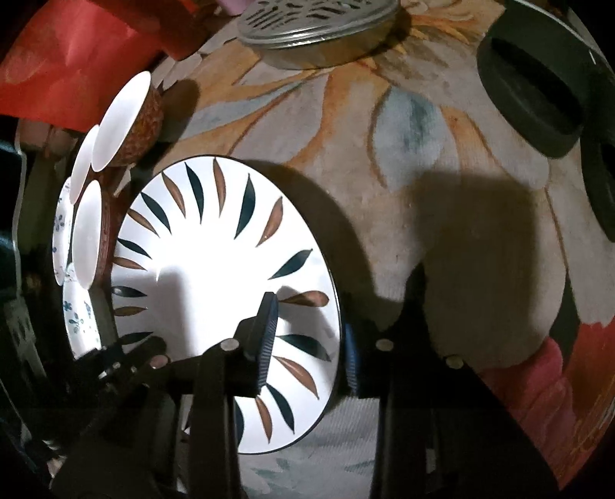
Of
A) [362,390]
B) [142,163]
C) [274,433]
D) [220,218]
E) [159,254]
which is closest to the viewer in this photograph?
[362,390]

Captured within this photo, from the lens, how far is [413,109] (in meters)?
0.120

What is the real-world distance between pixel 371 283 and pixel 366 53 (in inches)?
6.49

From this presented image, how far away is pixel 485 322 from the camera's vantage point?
0.100 m

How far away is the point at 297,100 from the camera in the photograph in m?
0.146

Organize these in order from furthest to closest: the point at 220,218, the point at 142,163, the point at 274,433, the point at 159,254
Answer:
the point at 142,163, the point at 159,254, the point at 220,218, the point at 274,433

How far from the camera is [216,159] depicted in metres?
0.125

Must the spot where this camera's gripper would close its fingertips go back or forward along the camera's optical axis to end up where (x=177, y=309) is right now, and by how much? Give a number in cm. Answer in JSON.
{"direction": "forward", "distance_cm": 3.5}

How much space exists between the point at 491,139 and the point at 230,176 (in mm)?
164

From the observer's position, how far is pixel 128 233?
0.520 feet

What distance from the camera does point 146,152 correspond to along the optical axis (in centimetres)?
19.0

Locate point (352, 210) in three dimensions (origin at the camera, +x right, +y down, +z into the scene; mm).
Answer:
(27, -20, 130)

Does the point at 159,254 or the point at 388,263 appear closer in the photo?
the point at 388,263

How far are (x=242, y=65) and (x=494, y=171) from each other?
222 mm

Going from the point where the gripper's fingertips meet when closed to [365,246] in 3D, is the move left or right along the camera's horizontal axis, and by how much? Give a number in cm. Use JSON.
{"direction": "right", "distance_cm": 3.3}

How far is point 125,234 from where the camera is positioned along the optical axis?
0.518 feet

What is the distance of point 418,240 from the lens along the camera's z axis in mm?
117

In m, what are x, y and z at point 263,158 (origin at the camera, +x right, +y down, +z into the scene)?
(-0.027, -0.059, 0.151)

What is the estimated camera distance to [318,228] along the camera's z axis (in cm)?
13.6

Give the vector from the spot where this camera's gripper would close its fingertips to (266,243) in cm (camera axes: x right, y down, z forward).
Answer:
(-2.2, -3.8, 0.2)

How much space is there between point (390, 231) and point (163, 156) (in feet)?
0.694

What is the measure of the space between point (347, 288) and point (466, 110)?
139 millimetres

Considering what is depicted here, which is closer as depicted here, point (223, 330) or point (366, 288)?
point (366, 288)

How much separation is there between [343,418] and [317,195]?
5.68 inches

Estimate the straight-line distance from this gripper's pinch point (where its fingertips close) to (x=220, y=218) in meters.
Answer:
0.080

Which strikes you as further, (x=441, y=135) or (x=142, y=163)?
(x=142, y=163)

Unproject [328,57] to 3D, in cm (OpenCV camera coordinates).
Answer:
(1.8, -13.5, 12.9)
